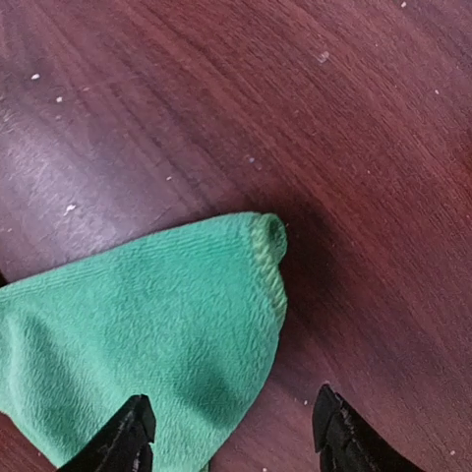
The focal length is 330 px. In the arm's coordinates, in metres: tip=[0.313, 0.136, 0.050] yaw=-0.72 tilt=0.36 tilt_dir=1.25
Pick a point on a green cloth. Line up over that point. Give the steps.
Green cloth: pixel (170, 317)
Going straight down, the gripper lands at: (241, 385)
Gap right in the picture ≈ -0.025 m
Gap up in the picture ≈ 0.024 m
Picture right, in the arm's axes = (cos(yaw), sin(yaw)) = (cos(-0.72), sin(-0.72)) = (0.752, -0.659)
Picture up, in the arm's axes = (-sin(yaw), cos(yaw)) = (0.659, 0.752)
Move = gap right × picture right + gap up × picture up = -0.025 × (0.752, -0.659) + 0.024 × (0.659, 0.752) = (-0.003, 0.035) m
Target = tip + move = (0.313, 0.136) + (-0.003, 0.035) = (0.310, 0.171) m
Distance to move = √((-0.003)² + 0.035²) = 0.035 m
Lined up already (within 0.02 m)? 0.035 ≥ 0.02, so no
